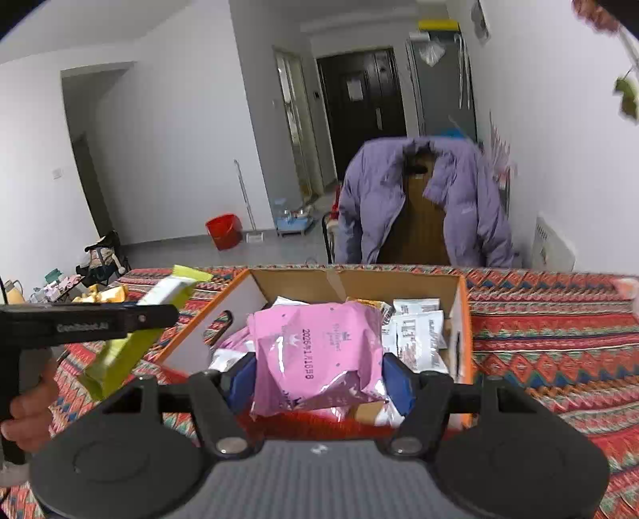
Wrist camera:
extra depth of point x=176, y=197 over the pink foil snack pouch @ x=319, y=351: 2880 mm
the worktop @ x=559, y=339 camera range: 301 mm
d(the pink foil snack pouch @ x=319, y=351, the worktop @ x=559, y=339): 364 mm
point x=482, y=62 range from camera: 1444 mm
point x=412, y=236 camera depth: 1084 mm
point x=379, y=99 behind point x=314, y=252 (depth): 1264 mm
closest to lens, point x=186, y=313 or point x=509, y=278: Point x=509, y=278
